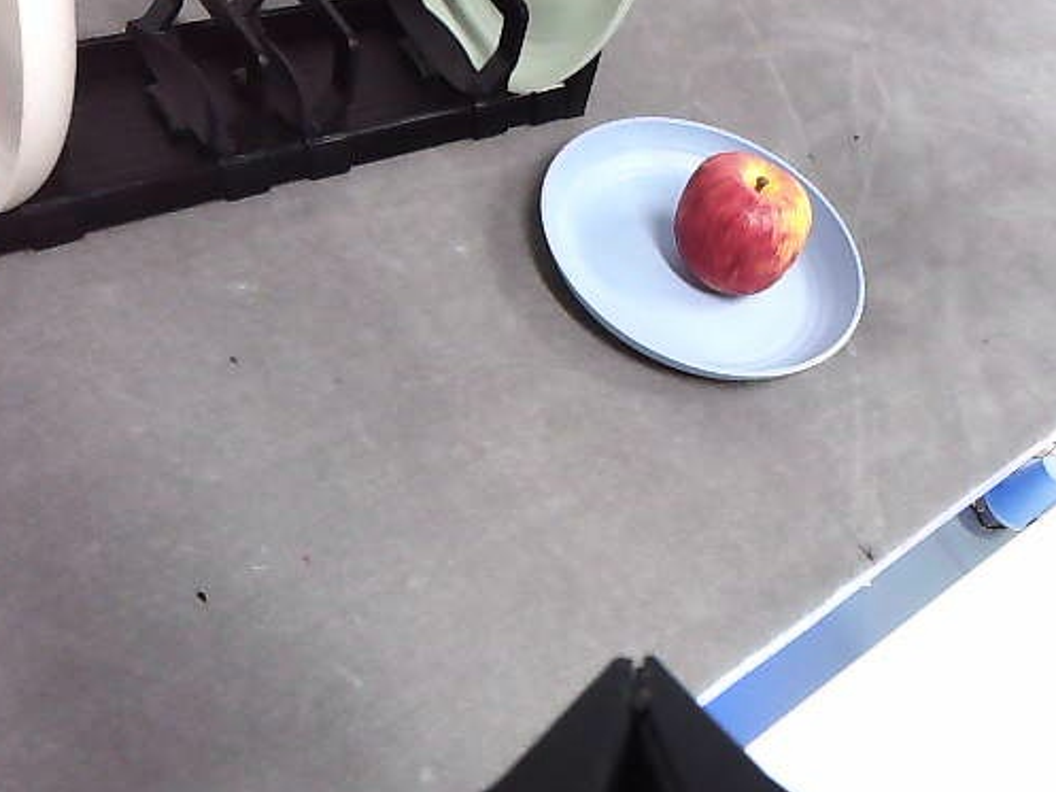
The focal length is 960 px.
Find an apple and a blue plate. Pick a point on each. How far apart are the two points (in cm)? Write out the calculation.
Apple: pixel (742, 215), depth ≈ 51.9 cm
Blue plate: pixel (615, 179), depth ≈ 58.1 cm
Gap in the image plane ≈ 8.0 cm
Depth gap = 58.1 − 51.9 = 6.2 cm
Distance = √(gap in the image plane² + depth gap²) = √(8.0² + 6.2²) = 10.1 cm
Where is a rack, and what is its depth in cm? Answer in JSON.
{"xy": [251, 98], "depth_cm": 51.1}
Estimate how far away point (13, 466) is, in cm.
39.9
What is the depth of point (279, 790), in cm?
36.7
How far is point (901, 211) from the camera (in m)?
0.652
